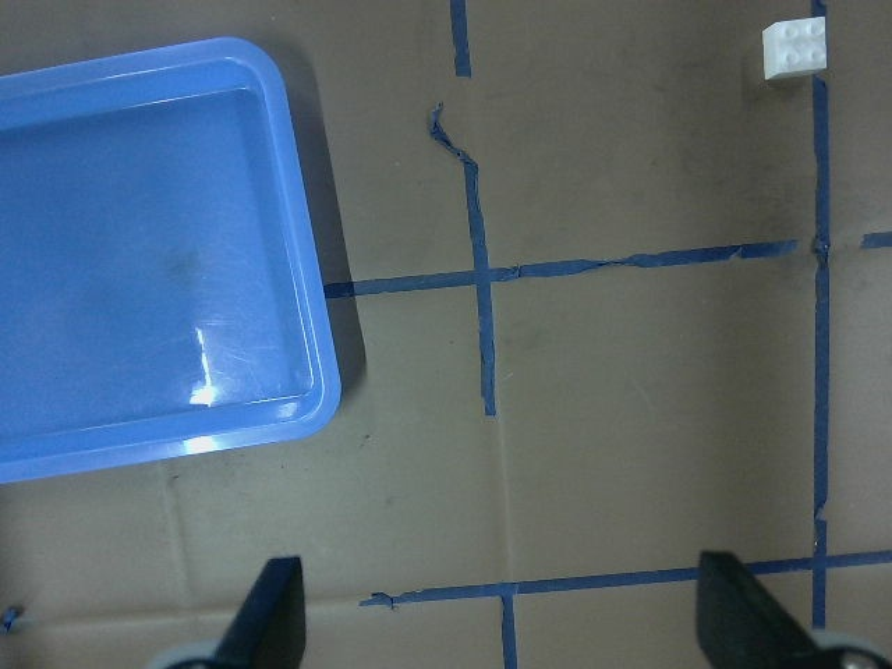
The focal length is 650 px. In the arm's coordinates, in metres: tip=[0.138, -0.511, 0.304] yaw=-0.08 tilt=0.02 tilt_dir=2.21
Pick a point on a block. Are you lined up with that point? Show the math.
Block: pixel (795, 45)
Spot straight below the gripper: (471, 373)
Error right in the image ≈ 0.209 m
Error up in the image ≈ 0.210 m
Image right, in the arm's axes = (cos(yaw), sin(yaw)) = (cos(-0.08), sin(-0.08)) = (0.997, -0.080)
Image up, in the arm's axes = (-sin(yaw), cos(yaw)) = (0.080, 0.997)
Move = error right * image right + error up * image up = 0.209 * (0.997, -0.080) + 0.210 * (0.080, 0.997) = (0.225, 0.193) m
New position = tip + move = (0.138, -0.511) + (0.225, 0.193) = (0.363, -0.318) m
Distance to move = sqrt(0.225^2 + 0.193^2) = 0.296 m
Lined up (within 0.02 m)? 0.296 >= 0.02, so no
